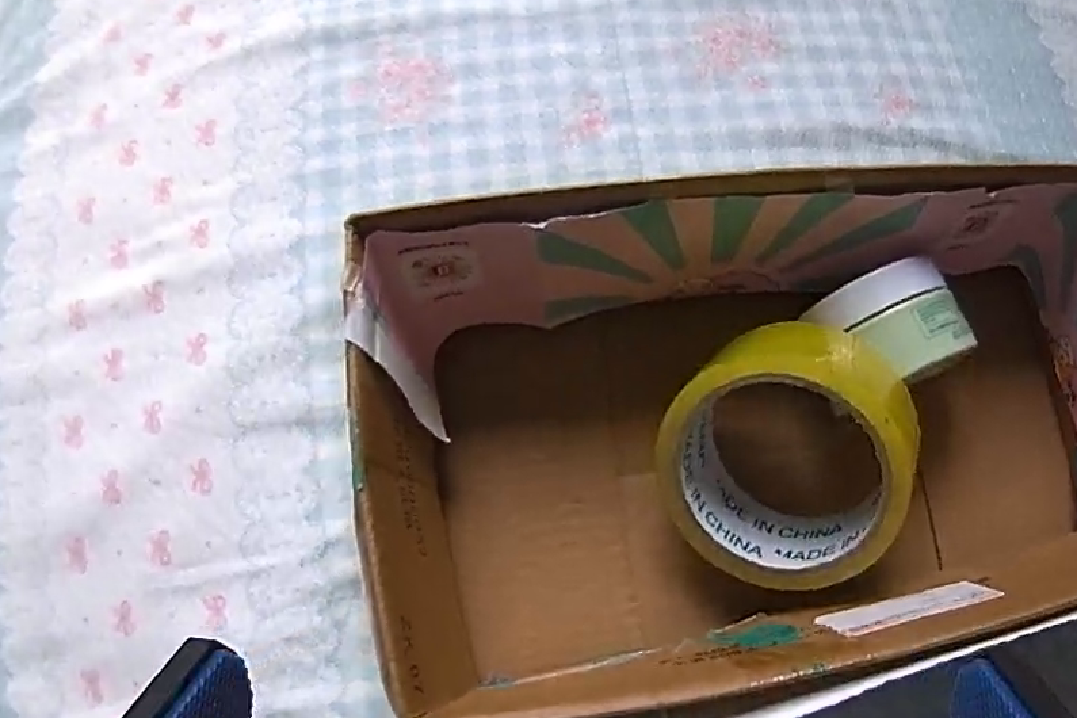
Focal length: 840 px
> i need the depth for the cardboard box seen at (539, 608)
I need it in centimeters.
33.7 centimeters.
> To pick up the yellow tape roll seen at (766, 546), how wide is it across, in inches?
3.9 inches.
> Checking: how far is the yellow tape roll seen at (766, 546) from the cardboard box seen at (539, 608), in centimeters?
9.5 centimeters.
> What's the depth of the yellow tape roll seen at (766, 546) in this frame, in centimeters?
31.9 centimeters.
